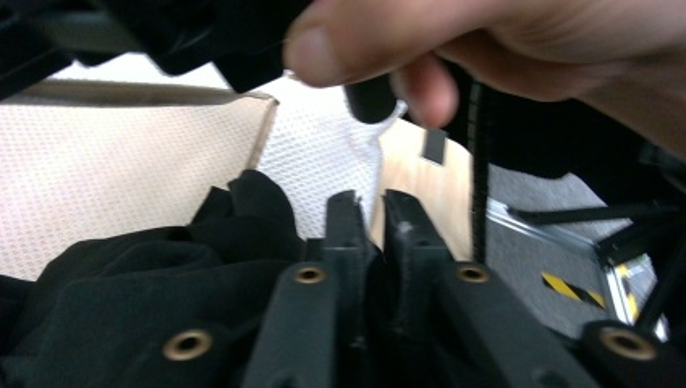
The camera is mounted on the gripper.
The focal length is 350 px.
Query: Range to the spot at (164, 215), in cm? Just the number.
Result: 21.1
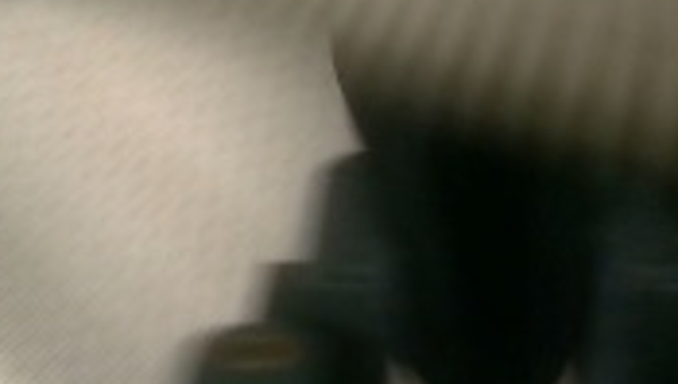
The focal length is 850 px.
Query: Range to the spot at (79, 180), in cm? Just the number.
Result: 13.0
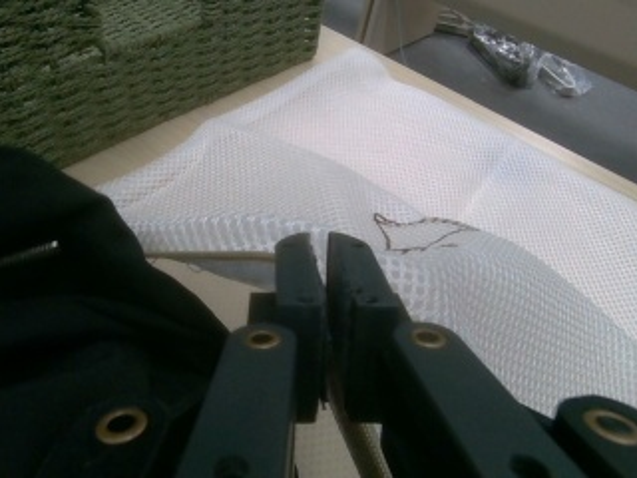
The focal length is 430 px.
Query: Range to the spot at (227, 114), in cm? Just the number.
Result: 31.8
